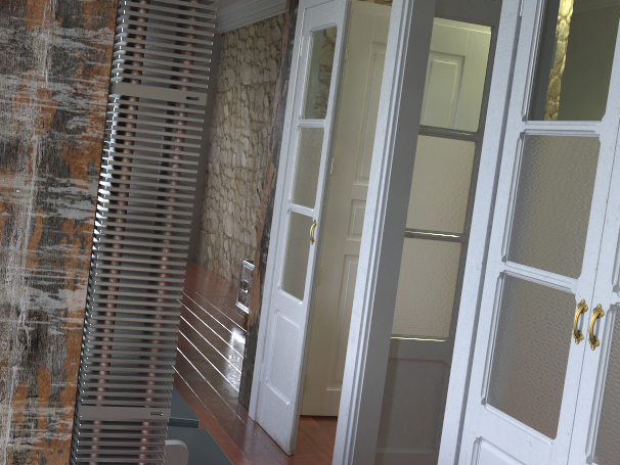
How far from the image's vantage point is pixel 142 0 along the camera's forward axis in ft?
3.51

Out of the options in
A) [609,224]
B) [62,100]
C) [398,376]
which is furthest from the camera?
[398,376]

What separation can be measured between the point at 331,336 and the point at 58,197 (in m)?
4.02

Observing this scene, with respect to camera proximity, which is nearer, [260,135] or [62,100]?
[62,100]

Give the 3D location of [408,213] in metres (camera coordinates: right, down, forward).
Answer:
(0.41, -0.08, 3.83)

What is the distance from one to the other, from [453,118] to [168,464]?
2.60 meters

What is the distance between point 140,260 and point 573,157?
1784 mm

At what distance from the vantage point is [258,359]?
4847mm

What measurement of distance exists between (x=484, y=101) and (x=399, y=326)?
1.01 meters

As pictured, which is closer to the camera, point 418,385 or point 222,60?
point 418,385

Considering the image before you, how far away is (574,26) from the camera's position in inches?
104

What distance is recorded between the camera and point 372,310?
3.70 metres

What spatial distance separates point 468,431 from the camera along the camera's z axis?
116 inches

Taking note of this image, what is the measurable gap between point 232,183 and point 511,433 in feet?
24.4

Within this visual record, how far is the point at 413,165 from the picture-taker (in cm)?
368

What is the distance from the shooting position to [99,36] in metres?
1.07

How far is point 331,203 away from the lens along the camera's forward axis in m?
4.94

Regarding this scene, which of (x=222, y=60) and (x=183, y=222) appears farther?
(x=222, y=60)

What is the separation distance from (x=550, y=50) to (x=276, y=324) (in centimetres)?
237

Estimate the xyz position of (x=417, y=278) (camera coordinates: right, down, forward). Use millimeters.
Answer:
(452, 194, 3881)

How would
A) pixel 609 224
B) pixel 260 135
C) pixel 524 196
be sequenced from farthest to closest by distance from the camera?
pixel 260 135 > pixel 524 196 > pixel 609 224

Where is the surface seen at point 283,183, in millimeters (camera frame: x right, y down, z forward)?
(-138, -256, 4729)

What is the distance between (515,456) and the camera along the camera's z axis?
106 inches
